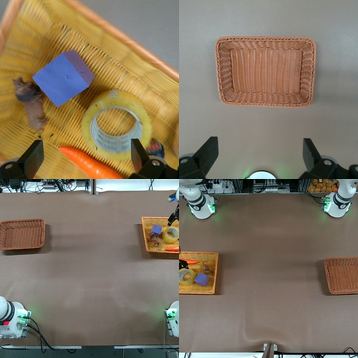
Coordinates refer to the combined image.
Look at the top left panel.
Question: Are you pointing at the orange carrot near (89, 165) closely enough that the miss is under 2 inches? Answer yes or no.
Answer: no

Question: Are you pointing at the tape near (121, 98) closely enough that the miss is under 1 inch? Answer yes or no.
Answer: no

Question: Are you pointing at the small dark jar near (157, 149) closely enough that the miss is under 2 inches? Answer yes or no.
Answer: no

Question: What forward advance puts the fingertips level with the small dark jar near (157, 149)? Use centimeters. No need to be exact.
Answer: 8 centimeters

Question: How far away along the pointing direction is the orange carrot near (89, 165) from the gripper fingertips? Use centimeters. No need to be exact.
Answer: 11 centimeters

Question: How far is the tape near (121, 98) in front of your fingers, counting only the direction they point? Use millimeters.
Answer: 59 millimeters

